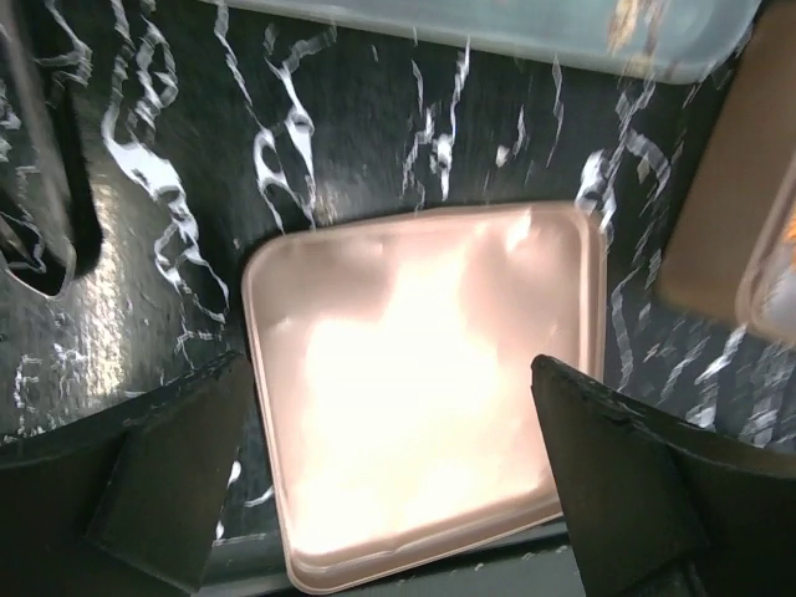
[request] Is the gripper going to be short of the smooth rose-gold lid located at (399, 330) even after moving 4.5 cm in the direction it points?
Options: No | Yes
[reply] Yes
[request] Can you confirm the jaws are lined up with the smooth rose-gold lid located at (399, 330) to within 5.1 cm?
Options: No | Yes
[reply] No
